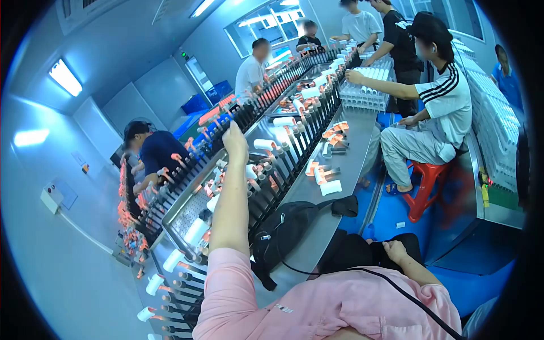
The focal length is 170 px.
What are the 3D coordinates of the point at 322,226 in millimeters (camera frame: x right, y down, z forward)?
(194, 200, 539)

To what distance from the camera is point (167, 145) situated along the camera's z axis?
1.073 meters

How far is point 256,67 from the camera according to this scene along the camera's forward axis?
5.373 feet

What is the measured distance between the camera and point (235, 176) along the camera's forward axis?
40.2cm

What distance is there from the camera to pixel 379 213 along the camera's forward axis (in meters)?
1.144

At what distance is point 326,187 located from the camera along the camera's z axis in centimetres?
60.6

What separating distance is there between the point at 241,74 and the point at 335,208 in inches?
64.92

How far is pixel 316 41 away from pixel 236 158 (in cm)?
238.7

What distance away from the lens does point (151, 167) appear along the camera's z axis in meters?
1.080

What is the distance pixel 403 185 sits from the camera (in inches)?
36.65

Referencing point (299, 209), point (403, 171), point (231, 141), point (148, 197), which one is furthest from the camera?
point (148, 197)

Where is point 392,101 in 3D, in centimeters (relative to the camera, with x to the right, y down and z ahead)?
(143.8, -73.3, 146.7)

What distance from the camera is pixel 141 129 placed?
1.542m

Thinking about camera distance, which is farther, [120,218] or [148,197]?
[148,197]

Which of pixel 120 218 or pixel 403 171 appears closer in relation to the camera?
pixel 120 218

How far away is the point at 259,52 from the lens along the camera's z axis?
1.611m

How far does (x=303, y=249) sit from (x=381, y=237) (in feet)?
2.849

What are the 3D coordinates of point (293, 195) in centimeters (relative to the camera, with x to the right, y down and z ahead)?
(11.7, 11.3, 68.2)

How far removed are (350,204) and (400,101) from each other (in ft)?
4.098

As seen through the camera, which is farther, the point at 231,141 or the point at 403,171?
the point at 403,171

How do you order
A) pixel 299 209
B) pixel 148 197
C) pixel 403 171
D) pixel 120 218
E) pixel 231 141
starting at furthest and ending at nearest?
pixel 148 197 → pixel 403 171 → pixel 120 218 → pixel 299 209 → pixel 231 141

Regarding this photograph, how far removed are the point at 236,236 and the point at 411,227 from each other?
1.306 meters

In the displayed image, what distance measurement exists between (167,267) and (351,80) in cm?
113.0
